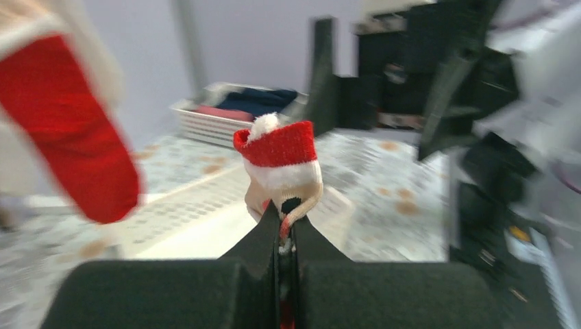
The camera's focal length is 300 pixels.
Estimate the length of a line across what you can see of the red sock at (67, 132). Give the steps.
Physical span ≈ 18.8 cm
Edges: (20, 49), (117, 220)
Apparent span = √((117 - 20)² + (220 - 49)²) = 197 px
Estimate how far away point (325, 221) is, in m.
0.466
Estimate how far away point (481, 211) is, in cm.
44.0
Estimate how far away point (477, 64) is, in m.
0.201
